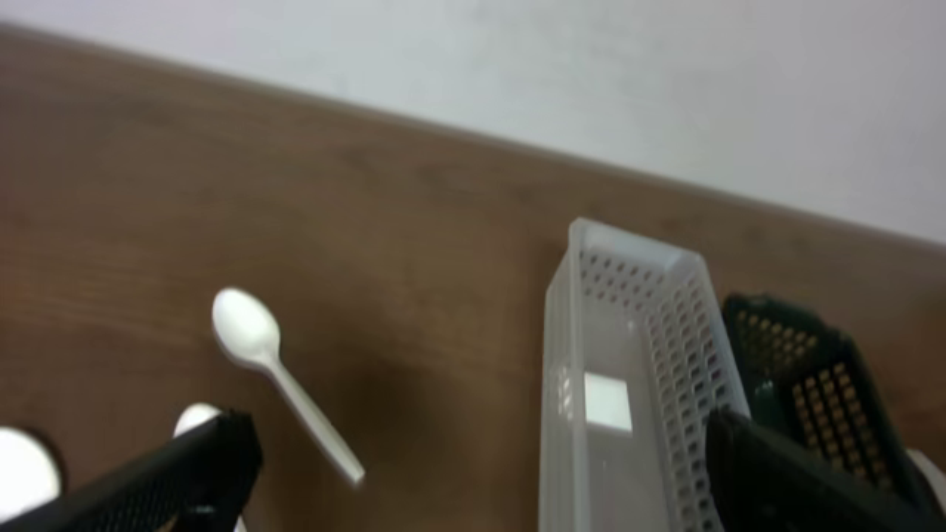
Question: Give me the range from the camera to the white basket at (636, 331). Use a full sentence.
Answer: The distance between the camera and the white basket at (636, 331) comes out to 0.462 meters.

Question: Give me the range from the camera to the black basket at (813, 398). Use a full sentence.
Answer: The distance between the camera and the black basket at (813, 398) comes out to 0.418 meters.

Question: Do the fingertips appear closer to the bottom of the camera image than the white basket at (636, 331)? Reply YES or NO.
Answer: YES.

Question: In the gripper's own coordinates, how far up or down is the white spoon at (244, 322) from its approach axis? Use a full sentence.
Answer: The TCP, moving up or down in the tool frame to center on the white spoon at (244, 322), needs to go 0.117 meters down.

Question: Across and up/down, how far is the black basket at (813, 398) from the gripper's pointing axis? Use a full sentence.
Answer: The sideways and vertical offset from the gripper's axis to the black basket at (813, 398) is 0.297 meters to the right and 0.216 meters down.

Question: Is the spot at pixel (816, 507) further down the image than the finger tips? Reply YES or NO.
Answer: YES.

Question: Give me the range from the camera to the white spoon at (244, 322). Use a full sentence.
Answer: The distance between the camera and the white spoon at (244, 322) comes out to 0.347 meters.

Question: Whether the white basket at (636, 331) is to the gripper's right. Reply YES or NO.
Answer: YES

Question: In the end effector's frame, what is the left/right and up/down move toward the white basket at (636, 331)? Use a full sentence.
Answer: The alignment correction needed for the white basket at (636, 331) in the gripper's own frame is 0.154 meters to the right and 0.188 meters down.

